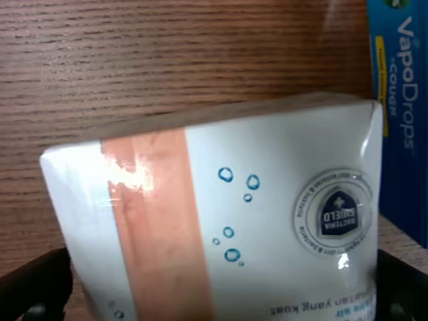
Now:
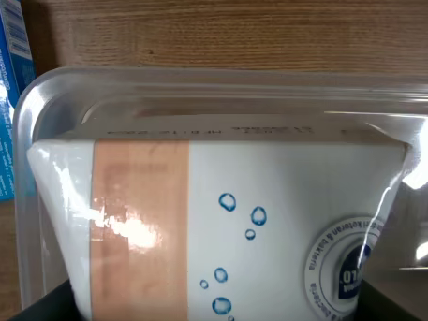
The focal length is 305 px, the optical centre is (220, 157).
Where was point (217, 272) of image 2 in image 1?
moved
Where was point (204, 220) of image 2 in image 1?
moved
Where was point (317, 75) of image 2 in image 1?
out of view
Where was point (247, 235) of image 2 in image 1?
moved
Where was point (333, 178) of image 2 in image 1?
moved
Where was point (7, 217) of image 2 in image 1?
out of view
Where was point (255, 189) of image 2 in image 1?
moved
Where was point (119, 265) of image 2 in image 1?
moved
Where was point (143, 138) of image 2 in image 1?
moved
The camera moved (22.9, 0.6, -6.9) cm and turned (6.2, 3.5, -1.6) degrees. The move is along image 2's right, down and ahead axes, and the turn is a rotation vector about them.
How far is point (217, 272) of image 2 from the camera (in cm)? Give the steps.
Same point in image 1: it moved, so can't triangulate
Depth ~ 6.3 cm
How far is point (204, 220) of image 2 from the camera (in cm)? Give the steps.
Same point in image 1: it moved, so can't triangulate
Depth ~ 6.3 cm
